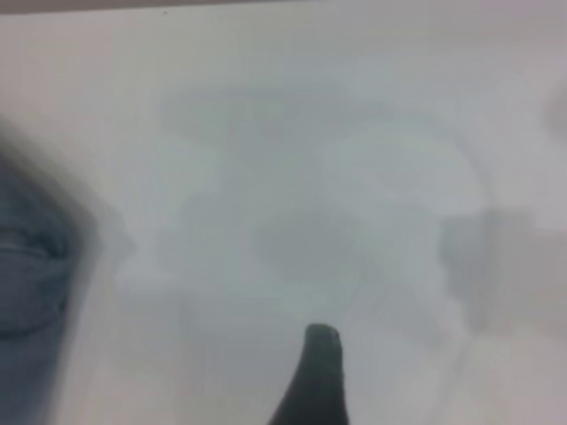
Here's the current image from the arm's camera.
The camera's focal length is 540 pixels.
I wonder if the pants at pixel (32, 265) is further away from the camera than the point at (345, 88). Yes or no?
Yes
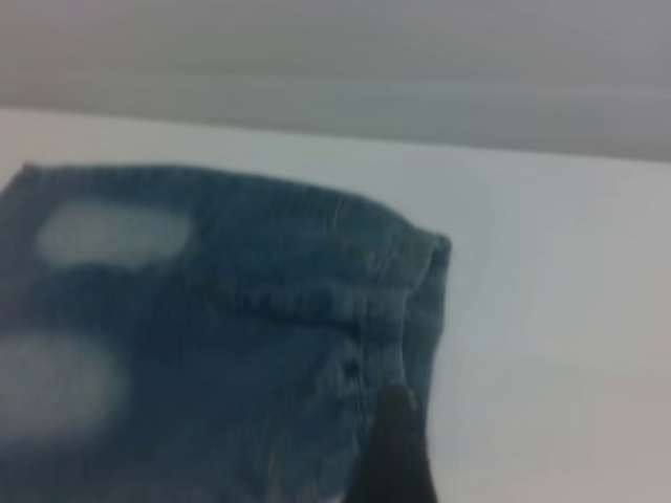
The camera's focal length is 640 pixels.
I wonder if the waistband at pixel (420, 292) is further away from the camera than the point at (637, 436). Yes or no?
Yes
